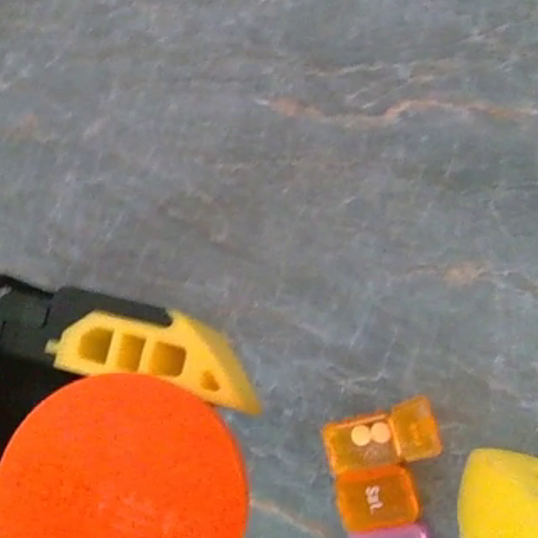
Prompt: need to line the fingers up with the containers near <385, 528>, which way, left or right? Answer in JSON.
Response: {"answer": "right"}

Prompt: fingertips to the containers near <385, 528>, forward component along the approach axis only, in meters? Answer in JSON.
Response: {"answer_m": 0.170}

